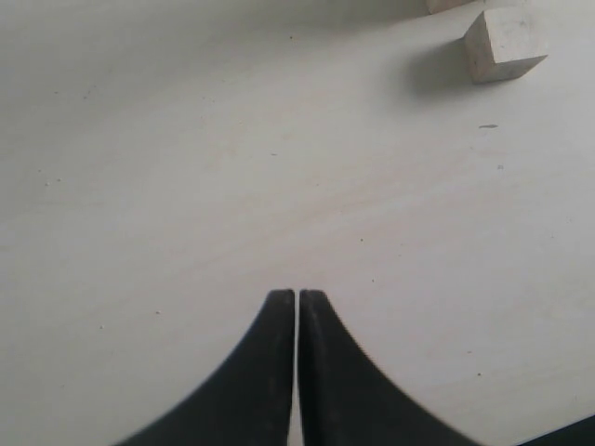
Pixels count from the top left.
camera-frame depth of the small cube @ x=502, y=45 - 0.319 m
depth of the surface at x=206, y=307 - 0.330 m
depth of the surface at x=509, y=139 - 0.347 m
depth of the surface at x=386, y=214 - 0.339 m
